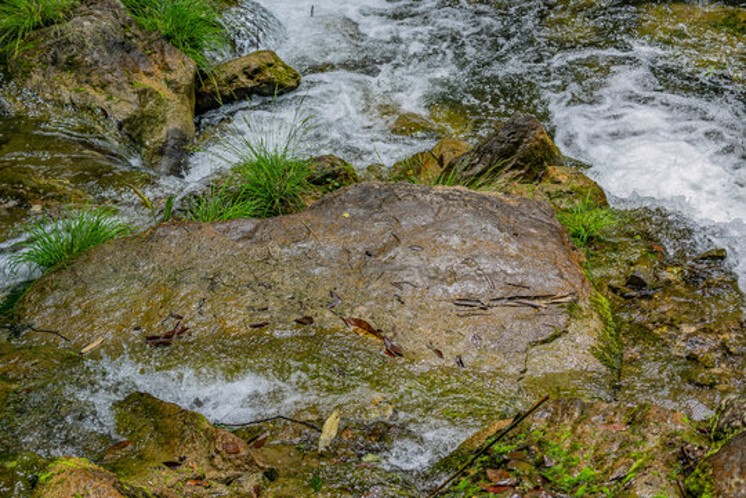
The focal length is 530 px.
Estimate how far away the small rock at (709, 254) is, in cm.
474.6
